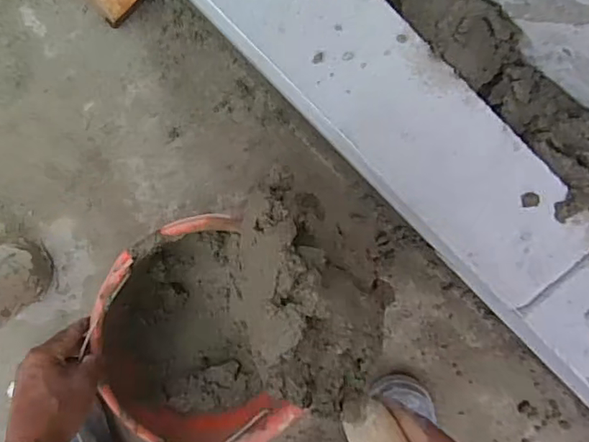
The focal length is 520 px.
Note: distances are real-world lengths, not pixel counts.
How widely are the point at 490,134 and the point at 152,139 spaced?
1.275 ft

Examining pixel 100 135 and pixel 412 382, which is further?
pixel 412 382

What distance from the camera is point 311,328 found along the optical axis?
1.041 ft

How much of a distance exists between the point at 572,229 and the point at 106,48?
521 mm

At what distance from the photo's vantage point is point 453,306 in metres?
0.716

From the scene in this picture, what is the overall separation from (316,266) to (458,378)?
0.495 m

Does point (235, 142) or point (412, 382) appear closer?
point (235, 142)

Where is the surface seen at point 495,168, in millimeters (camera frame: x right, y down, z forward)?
(154, -45, 442)

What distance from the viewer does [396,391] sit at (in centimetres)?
69.0

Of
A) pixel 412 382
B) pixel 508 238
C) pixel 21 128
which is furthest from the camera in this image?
pixel 412 382

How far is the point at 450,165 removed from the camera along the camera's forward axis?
1.444 feet

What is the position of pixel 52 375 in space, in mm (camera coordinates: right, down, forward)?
(-212, 133, 440)

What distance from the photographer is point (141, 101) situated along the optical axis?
62.3 cm

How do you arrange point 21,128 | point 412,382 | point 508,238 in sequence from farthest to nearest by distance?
point 412,382 → point 21,128 → point 508,238

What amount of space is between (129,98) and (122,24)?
9.3 centimetres

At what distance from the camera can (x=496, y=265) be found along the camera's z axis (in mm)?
461

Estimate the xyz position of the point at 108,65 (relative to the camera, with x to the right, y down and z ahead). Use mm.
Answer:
(-237, -196, 608)

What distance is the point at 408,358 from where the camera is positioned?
0.731m

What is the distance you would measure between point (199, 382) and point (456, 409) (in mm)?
347

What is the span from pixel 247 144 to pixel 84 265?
0.273 m

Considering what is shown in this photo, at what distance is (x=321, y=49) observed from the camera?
0.406 meters

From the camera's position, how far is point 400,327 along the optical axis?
71.9 centimetres

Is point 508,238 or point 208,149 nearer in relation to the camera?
point 508,238
